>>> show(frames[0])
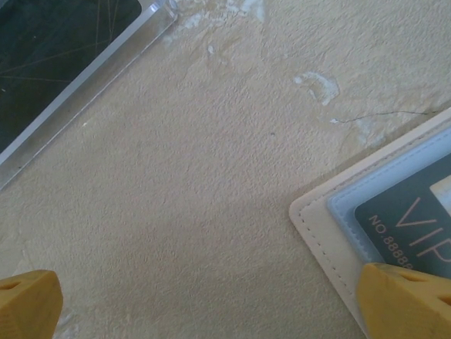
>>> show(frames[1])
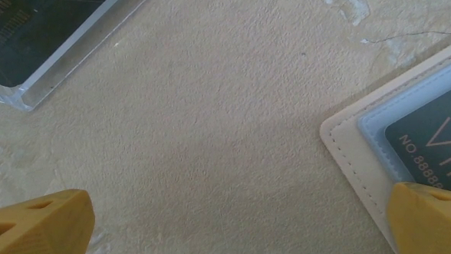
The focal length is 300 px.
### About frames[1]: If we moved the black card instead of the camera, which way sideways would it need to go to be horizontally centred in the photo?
left

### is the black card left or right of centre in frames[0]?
right

